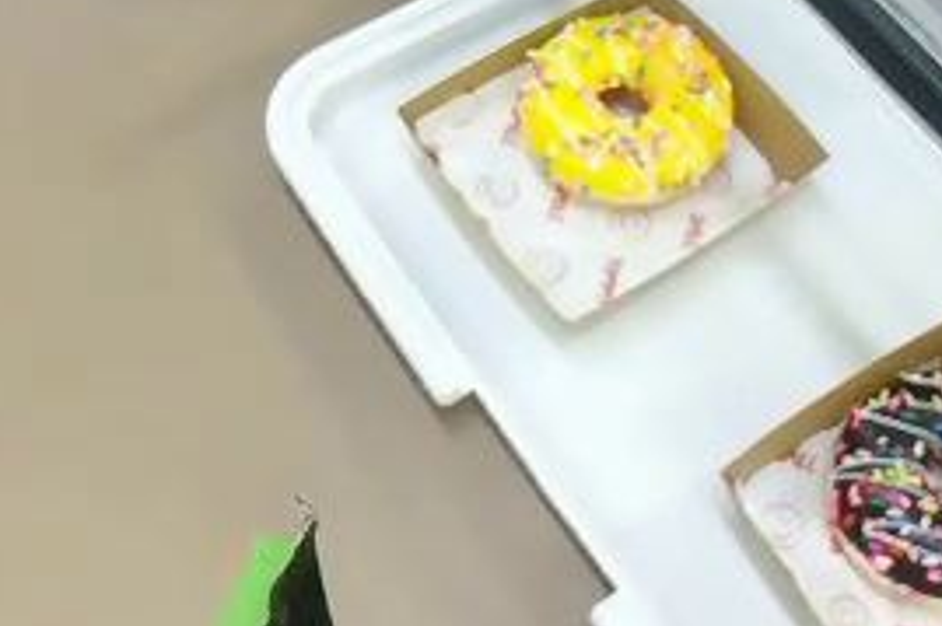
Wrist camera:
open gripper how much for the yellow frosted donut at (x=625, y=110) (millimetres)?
94 mm.

